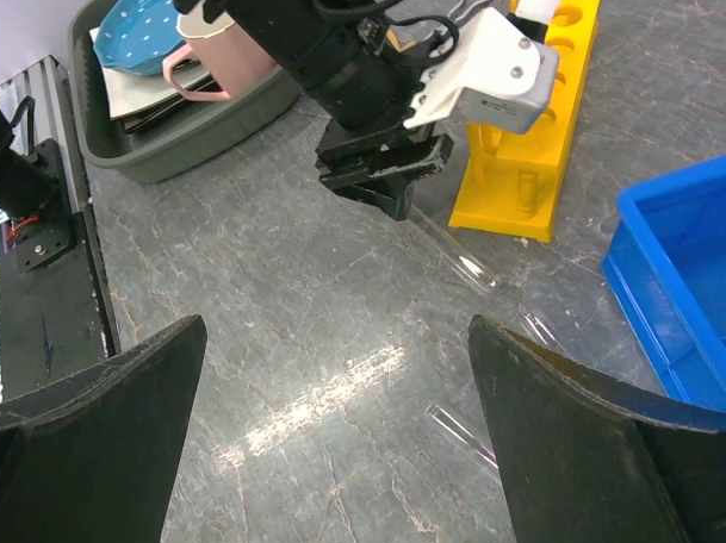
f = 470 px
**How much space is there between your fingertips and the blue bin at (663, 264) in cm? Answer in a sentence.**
Distance from the claw tips to the blue bin is estimated at 19.6 cm.

